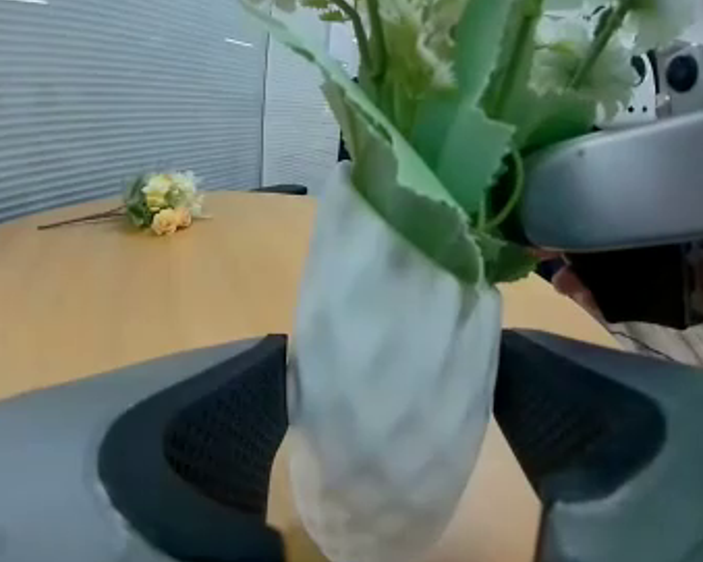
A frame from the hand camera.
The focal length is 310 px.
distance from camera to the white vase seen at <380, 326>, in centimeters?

7.5

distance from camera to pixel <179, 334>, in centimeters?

31.2

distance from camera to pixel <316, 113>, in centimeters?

155.2

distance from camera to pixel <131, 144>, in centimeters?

76.0

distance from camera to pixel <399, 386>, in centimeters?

8.0

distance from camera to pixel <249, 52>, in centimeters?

99.1

